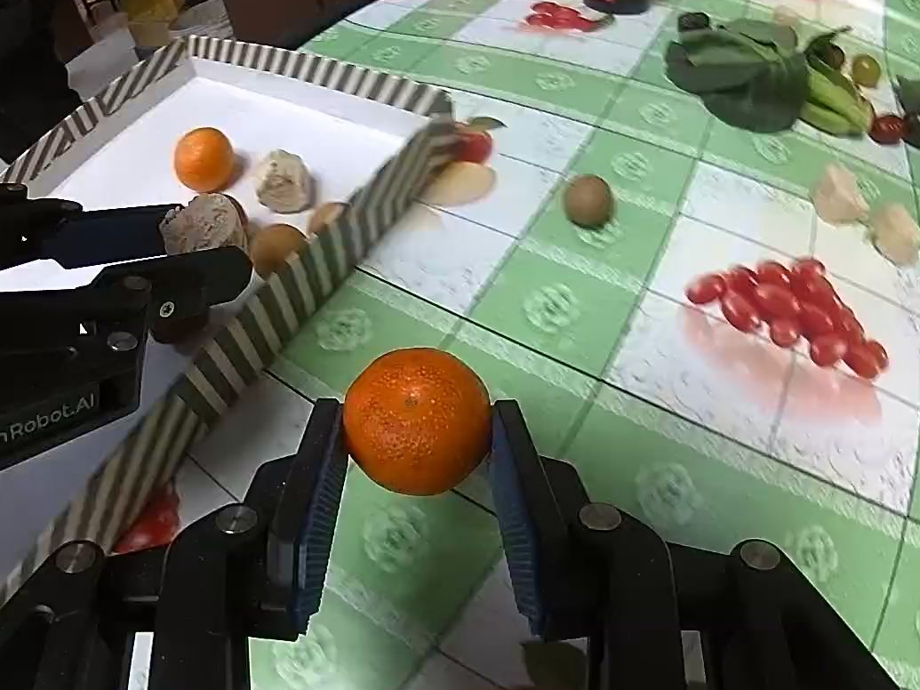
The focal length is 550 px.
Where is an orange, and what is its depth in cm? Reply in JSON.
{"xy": [415, 410], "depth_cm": 10.5}
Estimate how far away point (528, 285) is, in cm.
21.6
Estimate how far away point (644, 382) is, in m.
0.179
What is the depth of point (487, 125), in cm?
29.1
